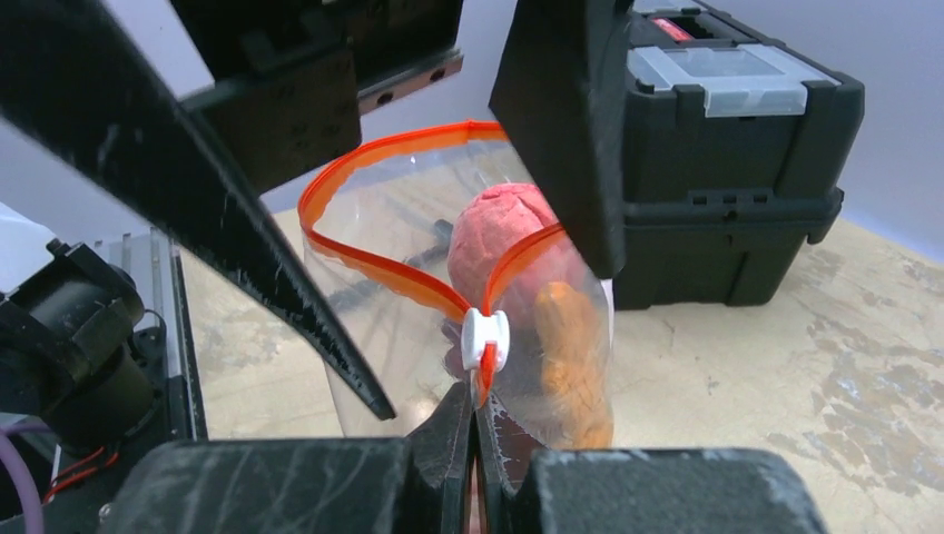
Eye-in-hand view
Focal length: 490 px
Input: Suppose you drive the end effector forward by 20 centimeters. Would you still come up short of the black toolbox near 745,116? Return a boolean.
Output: true
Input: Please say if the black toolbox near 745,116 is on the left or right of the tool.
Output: right
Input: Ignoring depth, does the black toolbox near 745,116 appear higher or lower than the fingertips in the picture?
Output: higher
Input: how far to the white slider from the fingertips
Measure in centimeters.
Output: approximately 3.1 centimeters
